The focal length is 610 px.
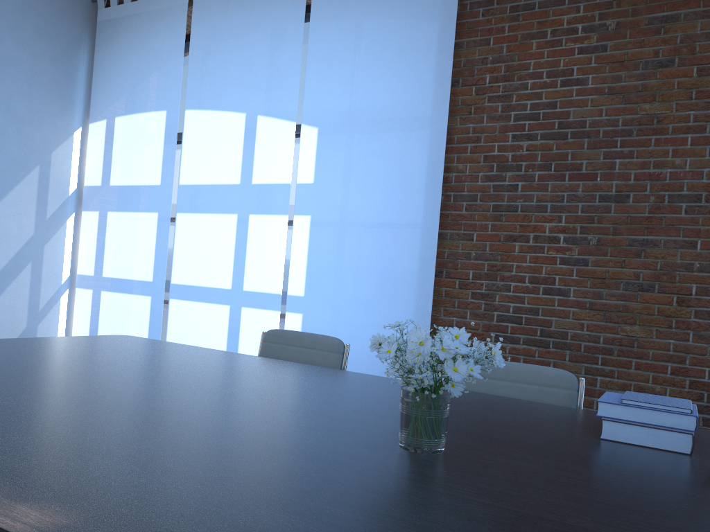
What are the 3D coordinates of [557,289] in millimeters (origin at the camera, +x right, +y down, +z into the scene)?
(1273, -4, 3857)

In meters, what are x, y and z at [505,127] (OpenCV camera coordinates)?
(1.00, -1.07, 4.06)

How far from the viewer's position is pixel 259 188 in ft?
16.2

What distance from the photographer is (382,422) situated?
1694mm

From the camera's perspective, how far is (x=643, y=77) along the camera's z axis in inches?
144

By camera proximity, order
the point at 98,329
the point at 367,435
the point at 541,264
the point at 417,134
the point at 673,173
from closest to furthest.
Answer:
the point at 367,435 → the point at 673,173 → the point at 541,264 → the point at 417,134 → the point at 98,329

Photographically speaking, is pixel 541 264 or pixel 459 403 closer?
pixel 459 403

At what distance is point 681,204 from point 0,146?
5.38 meters

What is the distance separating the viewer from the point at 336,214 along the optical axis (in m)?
4.59

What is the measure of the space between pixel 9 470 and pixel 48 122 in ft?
18.2

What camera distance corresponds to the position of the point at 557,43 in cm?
391

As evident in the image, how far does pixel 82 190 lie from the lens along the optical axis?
6.14m

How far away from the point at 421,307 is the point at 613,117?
1.69 meters

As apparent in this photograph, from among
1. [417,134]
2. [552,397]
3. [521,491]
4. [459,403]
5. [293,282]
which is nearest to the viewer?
[521,491]

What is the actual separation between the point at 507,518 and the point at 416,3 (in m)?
4.08

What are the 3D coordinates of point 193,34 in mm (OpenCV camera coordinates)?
(-1417, -2244, 5377)

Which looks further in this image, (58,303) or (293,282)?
(58,303)

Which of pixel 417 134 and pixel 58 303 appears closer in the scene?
pixel 417 134

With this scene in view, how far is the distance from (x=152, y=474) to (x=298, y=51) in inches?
170

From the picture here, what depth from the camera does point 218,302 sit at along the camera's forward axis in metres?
5.13

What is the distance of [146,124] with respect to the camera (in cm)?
563

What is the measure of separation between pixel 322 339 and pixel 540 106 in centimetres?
217

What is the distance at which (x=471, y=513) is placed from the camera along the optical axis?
3.41ft
